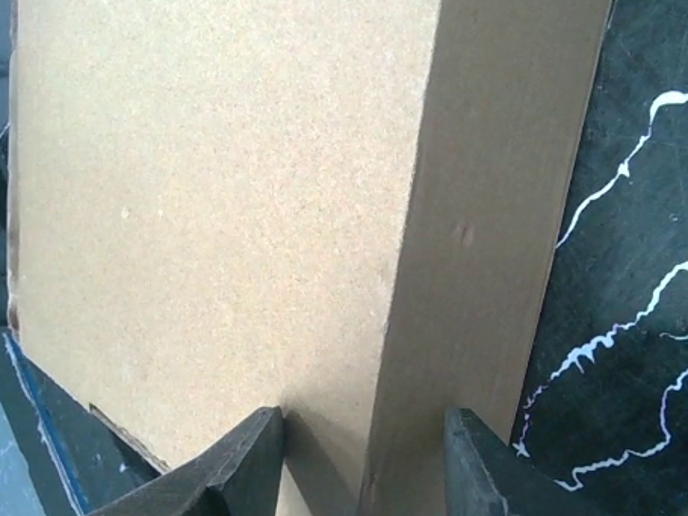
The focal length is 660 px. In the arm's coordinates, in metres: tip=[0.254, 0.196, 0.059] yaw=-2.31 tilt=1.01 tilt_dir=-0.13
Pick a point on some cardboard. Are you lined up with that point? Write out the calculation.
Cardboard: at (294, 133)
Spot straight below the gripper: (361, 418)
Error right in the picture: about -0.004 m
Error up in the picture: about 0.061 m
Picture right, in the arm's axes = (cos(yaw), sin(yaw)) = (cos(-2.31), sin(-2.31)) = (-0.674, -0.739)
Picture up, in the arm's axes = (-sin(yaw), cos(yaw)) = (0.739, -0.674)
Move = error right * picture right + error up * picture up = -0.004 * (-0.674, -0.739) + 0.061 * (0.739, -0.674) = (0.048, -0.038) m
New position = tip + move = (0.254, 0.196) + (0.048, -0.038) = (0.302, 0.158) m
Length of the move = sqrt(0.048^2 + (-0.038)^2) = 0.061 m
Lined up (within 0.02 m)? 0.061 >= 0.02, so no
